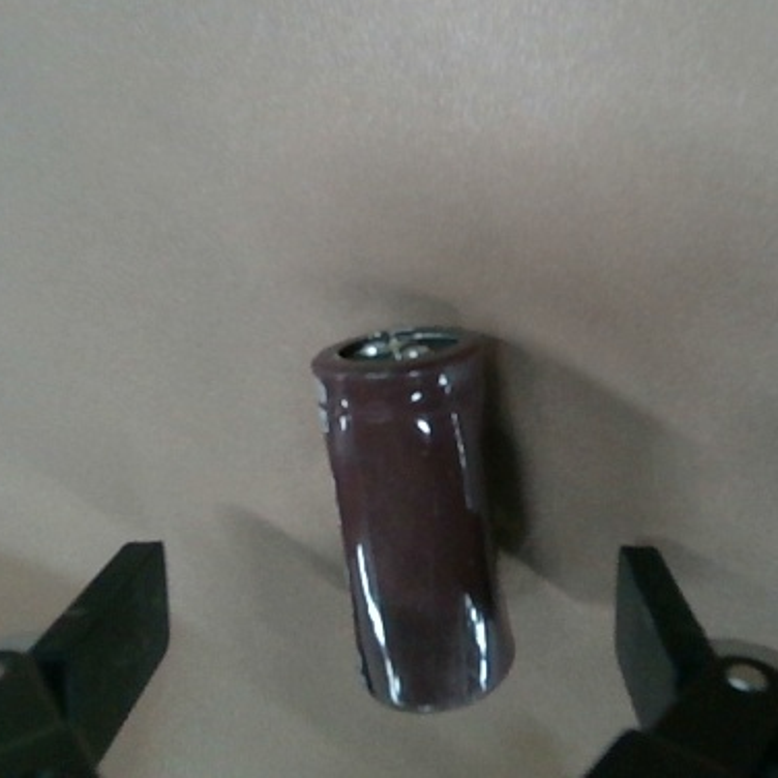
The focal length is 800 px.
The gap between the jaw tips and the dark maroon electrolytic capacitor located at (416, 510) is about 4 centimeters.
